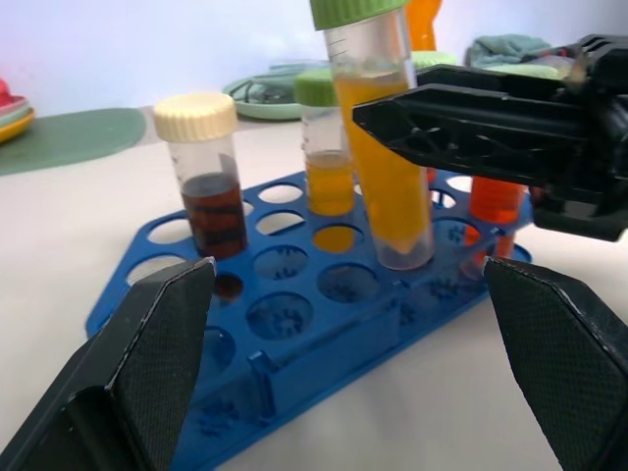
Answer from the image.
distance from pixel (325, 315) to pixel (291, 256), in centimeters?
4.7

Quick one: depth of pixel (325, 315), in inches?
6.2

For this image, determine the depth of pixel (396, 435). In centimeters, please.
15.9

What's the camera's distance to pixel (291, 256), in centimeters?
19.6

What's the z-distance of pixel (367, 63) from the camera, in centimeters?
13.0

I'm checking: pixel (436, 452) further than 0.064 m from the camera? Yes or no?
Yes

